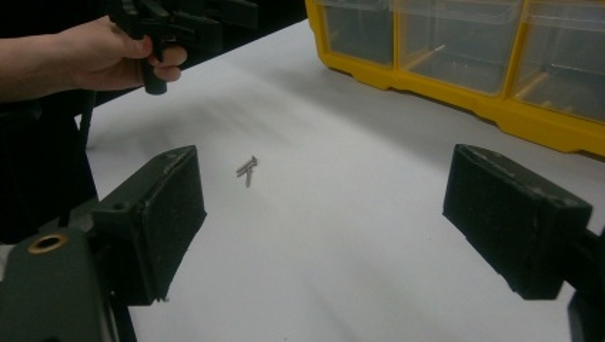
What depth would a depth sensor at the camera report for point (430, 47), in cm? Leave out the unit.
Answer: 30.6
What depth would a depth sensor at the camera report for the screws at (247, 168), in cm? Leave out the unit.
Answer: 31.2
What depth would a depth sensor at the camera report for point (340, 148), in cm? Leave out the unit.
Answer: 30.6
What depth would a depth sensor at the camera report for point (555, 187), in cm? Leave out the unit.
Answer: 7.1
